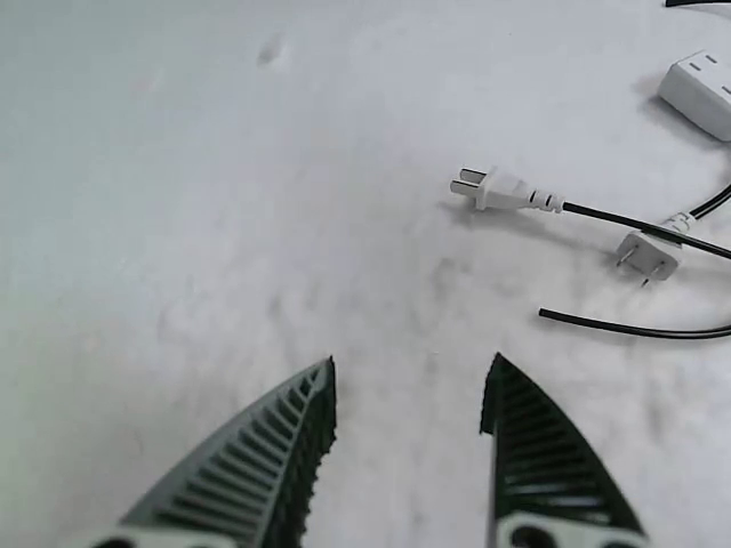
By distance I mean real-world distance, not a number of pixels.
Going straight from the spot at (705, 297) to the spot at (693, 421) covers 57 mm.
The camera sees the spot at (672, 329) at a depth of 211 mm.
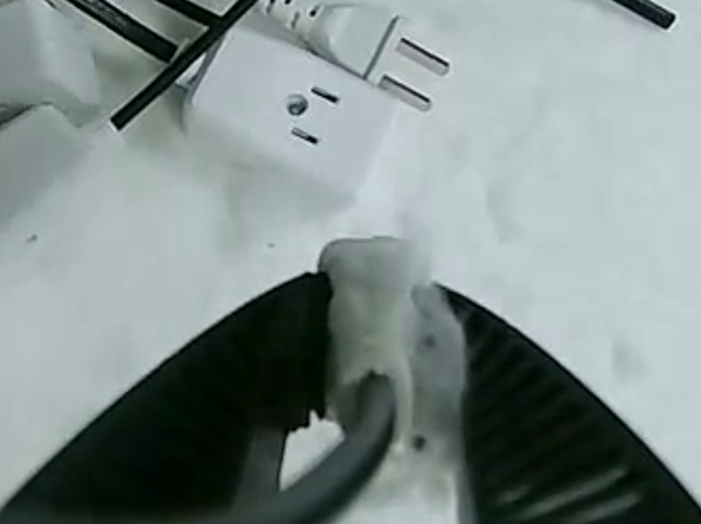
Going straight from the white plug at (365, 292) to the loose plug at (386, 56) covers 133 mm.
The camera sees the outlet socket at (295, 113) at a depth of 238 mm.
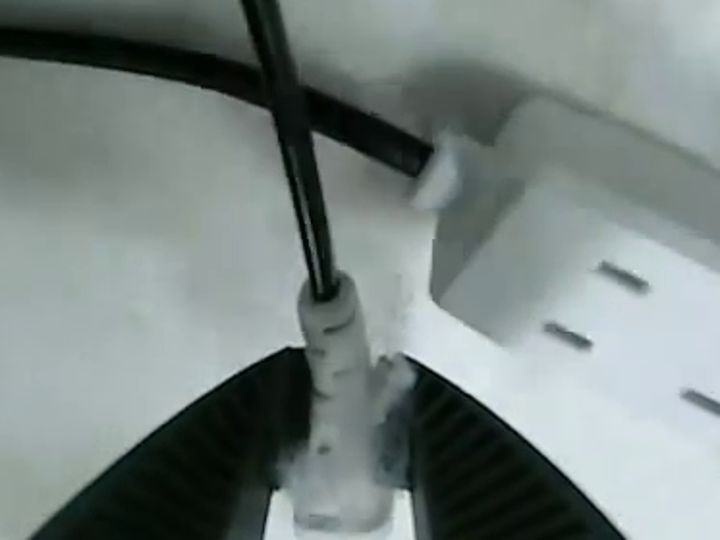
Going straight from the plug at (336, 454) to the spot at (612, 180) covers 52 mm.
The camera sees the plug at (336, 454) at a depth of 120 mm.
